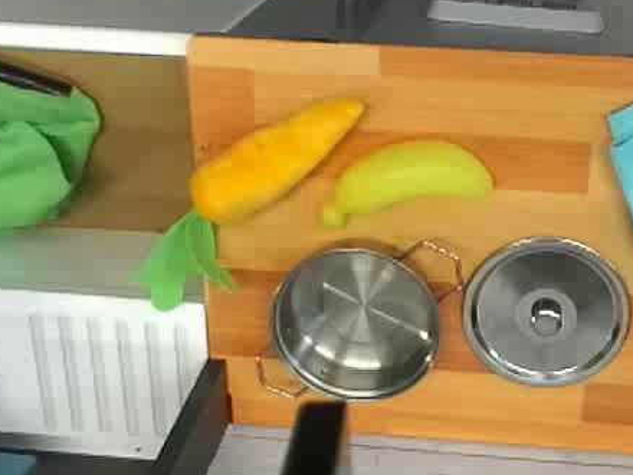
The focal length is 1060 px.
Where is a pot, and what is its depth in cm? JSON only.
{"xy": [354, 323], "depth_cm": 62.2}
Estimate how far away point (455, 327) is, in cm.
62.3
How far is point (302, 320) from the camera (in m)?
0.615
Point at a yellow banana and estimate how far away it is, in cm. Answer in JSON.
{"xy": [410, 176], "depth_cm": 56.0}
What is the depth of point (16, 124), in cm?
65.9
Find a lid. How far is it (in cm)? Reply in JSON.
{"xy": [544, 313], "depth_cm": 61.0}
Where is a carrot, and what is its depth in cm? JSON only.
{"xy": [274, 161], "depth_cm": 55.6}
